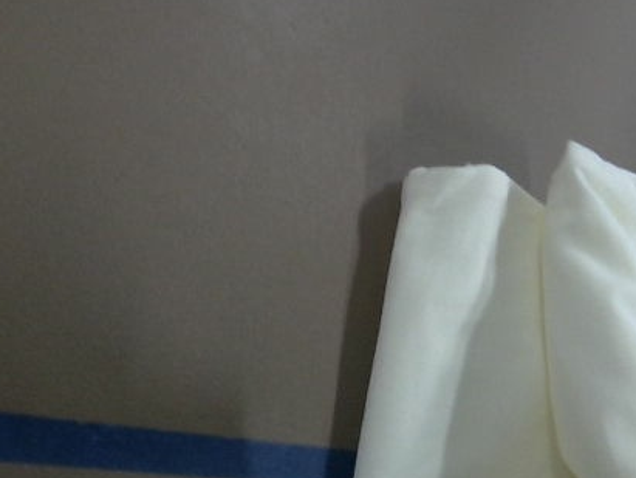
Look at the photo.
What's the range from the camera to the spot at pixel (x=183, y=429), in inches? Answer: 7.0
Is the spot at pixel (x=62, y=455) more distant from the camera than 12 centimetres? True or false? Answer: true
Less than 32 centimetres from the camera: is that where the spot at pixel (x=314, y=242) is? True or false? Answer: true
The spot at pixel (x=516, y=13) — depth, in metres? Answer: 0.280
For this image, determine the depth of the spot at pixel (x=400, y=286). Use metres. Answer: 0.214
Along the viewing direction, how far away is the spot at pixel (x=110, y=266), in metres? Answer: 0.177
